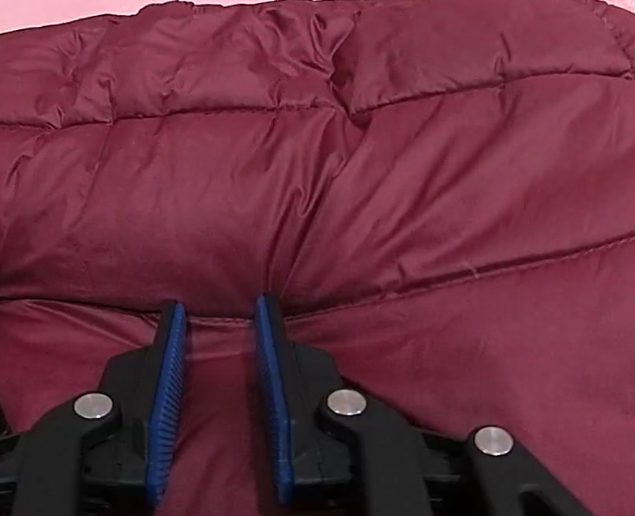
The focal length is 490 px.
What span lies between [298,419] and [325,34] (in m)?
0.13

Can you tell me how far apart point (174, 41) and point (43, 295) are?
0.10 m

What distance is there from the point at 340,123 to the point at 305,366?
69 mm

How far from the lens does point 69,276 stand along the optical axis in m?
0.12

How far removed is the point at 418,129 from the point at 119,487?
11.0 cm

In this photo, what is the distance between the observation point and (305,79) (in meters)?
0.14

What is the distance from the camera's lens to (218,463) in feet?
0.32

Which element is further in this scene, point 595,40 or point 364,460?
point 595,40

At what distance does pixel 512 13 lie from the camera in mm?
156

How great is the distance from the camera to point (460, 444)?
0.08m

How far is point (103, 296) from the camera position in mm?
123

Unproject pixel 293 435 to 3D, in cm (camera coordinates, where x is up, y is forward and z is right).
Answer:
(-2.9, 7.7, -0.3)

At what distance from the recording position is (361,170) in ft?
0.40

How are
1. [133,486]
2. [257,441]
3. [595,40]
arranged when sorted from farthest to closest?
[595,40] > [257,441] > [133,486]

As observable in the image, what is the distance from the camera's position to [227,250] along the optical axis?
0.391ft

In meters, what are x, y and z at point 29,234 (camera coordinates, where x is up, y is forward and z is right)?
(0.005, 0.122, -0.082)

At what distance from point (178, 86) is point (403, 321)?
0.10m

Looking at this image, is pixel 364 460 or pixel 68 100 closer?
pixel 364 460

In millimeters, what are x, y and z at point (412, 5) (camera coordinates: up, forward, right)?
(92, 164, 40)

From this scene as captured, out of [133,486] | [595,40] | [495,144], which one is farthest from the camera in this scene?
[595,40]

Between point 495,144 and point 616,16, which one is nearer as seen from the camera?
point 495,144

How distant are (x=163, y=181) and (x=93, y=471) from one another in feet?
0.26

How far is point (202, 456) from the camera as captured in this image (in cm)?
9.8
